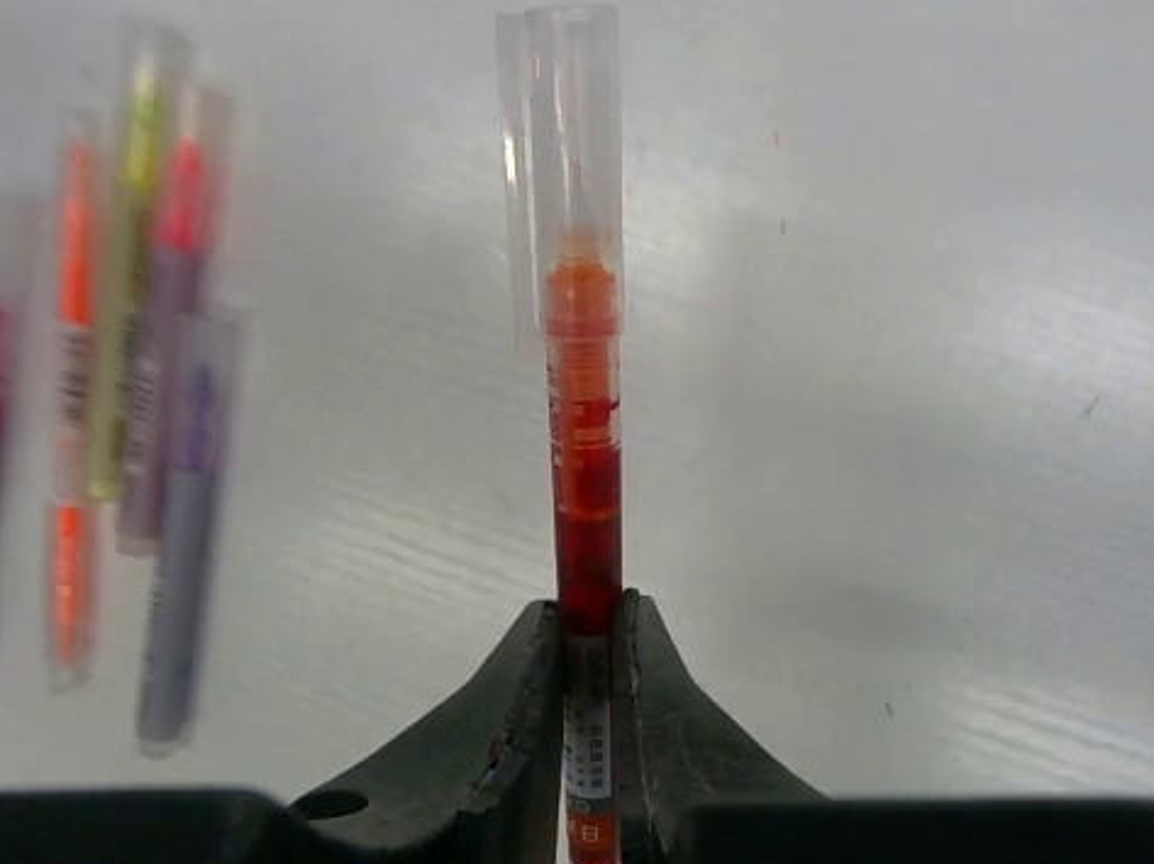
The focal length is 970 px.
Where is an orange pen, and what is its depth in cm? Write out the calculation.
Location: (71, 538)
Edges: (69, 687), (78, 116)
Span in pixels = sqrt((78 - 69)**2 + (687 - 116)**2) = 571 px
Physical span ~ 15.3 cm
Distance = focal length * physical span / span in pixels = 970 * 15.3 / 571 = 26.0 cm
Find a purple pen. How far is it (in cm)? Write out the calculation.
Location: (186, 225)
Edges: (128, 552), (209, 88)
Span in pixels = sqrt((209 - 128)**2 + (552 - 88)**2) = 471 px
Physical span ~ 12.0 cm
Distance = focal length * physical span / span in pixels = 970 * 12.0 / 471 = 24.7 cm
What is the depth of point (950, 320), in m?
0.210
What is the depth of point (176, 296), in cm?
24.0
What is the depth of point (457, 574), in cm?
24.1
